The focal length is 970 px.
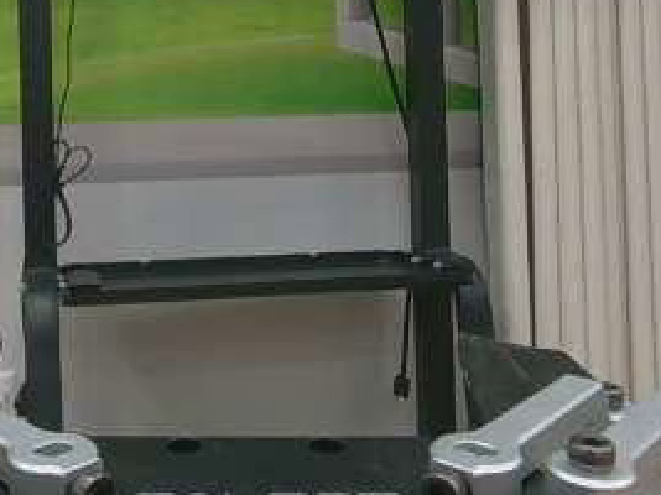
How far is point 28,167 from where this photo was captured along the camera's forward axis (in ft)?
3.80

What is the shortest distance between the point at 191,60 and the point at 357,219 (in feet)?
1.08

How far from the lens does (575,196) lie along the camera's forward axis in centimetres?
134.6

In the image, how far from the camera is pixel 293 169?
138.6cm

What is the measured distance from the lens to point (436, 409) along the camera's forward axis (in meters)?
1.36

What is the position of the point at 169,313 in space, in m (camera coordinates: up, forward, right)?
(-0.091, 1.357, -0.228)

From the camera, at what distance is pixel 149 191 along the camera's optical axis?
1.34 m

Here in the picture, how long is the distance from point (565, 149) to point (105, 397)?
711 mm

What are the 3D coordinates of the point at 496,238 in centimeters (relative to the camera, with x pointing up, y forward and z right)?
(1.5, 137.7, 22.0)

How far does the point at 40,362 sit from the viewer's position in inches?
41.85

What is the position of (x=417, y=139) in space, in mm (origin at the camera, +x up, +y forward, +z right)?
(146, 1320, 111)

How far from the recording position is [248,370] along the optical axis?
4.611ft

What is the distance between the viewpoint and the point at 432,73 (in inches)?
51.30

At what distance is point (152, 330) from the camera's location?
1362 millimetres
